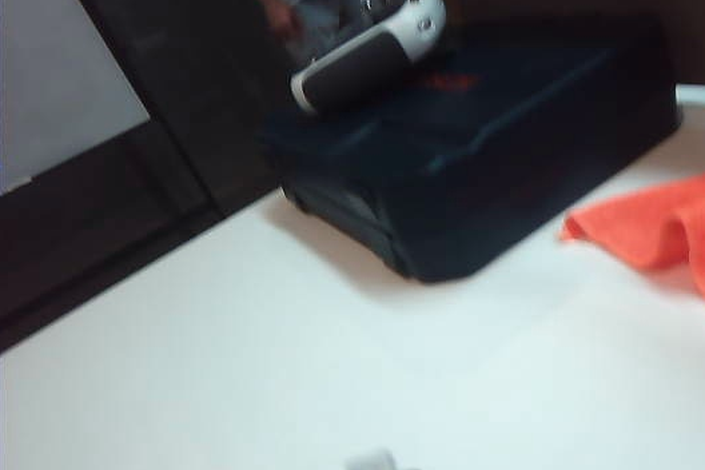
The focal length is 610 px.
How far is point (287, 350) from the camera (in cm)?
46.7
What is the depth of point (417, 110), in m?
0.508
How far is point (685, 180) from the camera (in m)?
0.411
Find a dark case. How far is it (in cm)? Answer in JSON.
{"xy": [482, 144], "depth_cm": 41.3}
